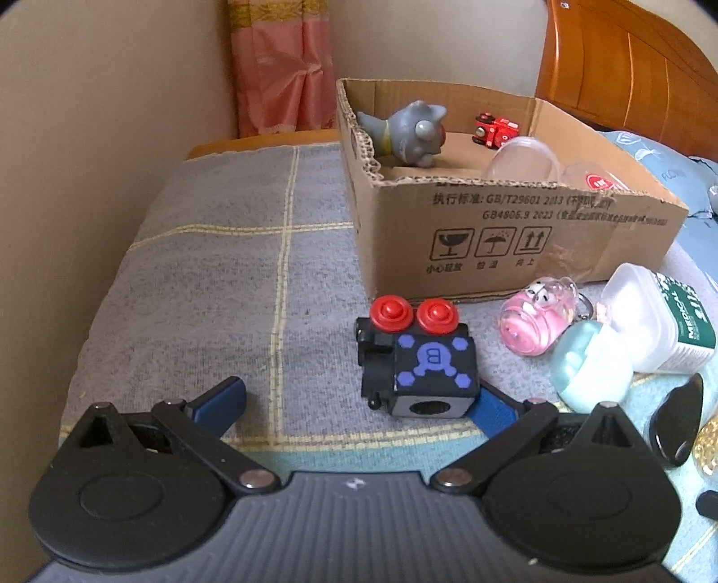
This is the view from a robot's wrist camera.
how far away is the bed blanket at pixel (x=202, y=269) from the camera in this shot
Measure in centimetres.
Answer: It's 19.8 centimetres away.
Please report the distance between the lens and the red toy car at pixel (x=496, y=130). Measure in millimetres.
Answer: Roughly 297 millimetres from the viewpoint.
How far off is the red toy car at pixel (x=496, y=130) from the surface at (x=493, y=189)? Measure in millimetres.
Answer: 231 millimetres
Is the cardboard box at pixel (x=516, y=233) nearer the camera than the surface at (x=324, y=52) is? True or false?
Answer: true
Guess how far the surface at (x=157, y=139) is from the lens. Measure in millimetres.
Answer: Roughly 355 millimetres.
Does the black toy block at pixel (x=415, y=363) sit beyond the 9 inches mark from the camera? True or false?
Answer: false
